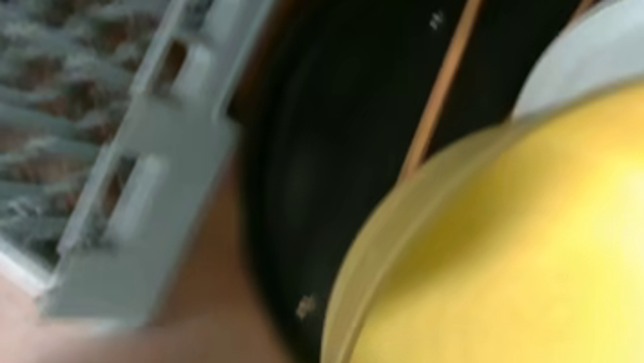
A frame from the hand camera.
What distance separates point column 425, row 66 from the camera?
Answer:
36.6 cm
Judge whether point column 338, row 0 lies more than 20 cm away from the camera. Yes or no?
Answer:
Yes
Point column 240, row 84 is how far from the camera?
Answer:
39.7 cm
